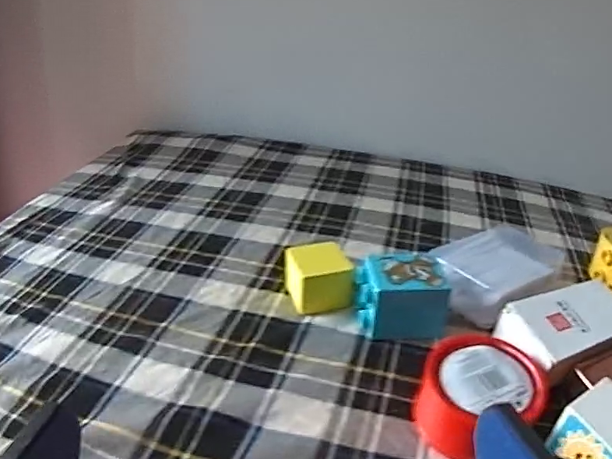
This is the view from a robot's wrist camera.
the small yellow cube near x=318, y=271 width (real): 4 cm
camera-to-white box near x=560, y=328 distance: 20 cm
distance camera to the small yellow cube near x=318, y=271: 24 cm
